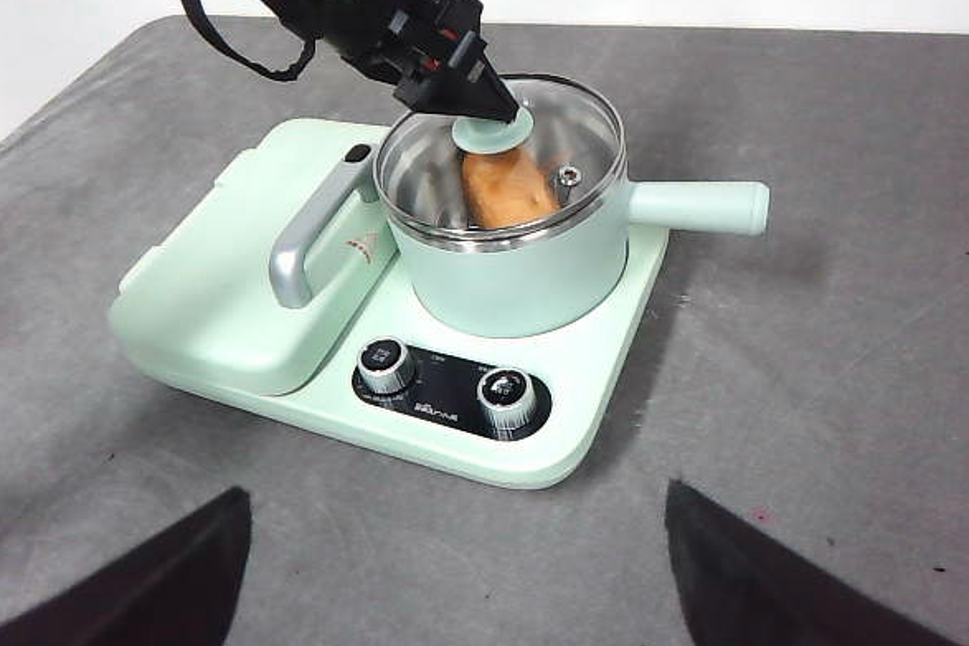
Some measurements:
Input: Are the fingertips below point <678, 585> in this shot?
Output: no
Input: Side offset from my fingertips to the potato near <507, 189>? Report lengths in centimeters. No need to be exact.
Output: right: 3
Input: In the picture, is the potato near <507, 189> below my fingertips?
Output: no
